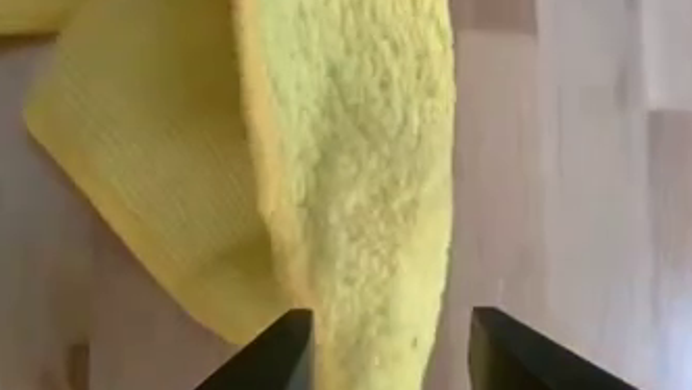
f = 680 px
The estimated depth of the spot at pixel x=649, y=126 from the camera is 22.9 cm.
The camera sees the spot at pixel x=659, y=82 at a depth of 23.3 cm.
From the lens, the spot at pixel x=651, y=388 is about 22.0 cm away.
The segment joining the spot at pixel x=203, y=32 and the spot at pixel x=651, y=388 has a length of 17.8 cm.
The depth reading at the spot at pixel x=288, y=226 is 13.1 cm.
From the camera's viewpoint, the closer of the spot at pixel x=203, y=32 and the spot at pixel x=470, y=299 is the spot at pixel x=203, y=32.
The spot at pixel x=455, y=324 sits 19.3 cm from the camera.
